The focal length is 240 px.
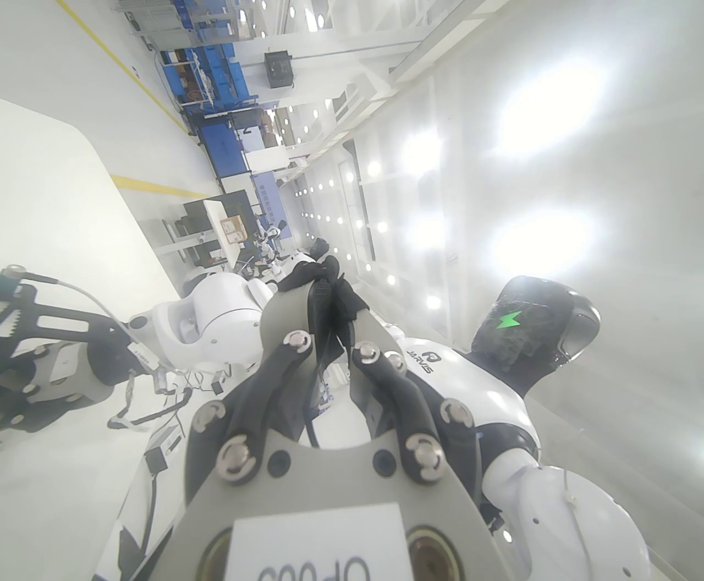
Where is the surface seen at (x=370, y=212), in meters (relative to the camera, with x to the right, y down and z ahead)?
(0.792, -1.860, 5.985)

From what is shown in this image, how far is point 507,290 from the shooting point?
0.586 meters

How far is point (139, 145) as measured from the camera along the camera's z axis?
2.567 metres

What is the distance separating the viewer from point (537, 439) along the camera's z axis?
0.413 meters

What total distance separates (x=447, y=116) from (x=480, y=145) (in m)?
0.785

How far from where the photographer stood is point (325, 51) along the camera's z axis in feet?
14.316

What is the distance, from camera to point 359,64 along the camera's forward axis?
14.829ft

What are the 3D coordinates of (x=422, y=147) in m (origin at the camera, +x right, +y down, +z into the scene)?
(1.449, -2.429, 4.227)

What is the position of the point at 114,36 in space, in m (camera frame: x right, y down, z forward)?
(-2.598, -2.928, 2.841)

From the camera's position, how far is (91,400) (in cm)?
23.5

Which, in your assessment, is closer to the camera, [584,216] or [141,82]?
[584,216]

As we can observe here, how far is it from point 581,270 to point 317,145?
5.669m

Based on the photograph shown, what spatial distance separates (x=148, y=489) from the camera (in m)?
1.259

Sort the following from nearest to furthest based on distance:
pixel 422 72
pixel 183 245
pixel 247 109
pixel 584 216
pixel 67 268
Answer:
pixel 67 268
pixel 183 245
pixel 584 216
pixel 422 72
pixel 247 109

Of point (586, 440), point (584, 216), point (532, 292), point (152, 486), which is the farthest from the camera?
point (586, 440)

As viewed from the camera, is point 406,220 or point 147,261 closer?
point 147,261

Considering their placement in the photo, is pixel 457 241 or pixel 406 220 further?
pixel 406 220

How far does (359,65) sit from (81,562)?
6177 millimetres

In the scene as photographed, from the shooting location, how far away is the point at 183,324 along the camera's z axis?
0.288 m

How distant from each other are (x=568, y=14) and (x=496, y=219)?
1.990 m

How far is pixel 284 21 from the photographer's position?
446.8cm

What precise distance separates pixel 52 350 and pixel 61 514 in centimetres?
21.5

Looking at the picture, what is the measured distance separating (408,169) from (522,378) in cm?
486.0
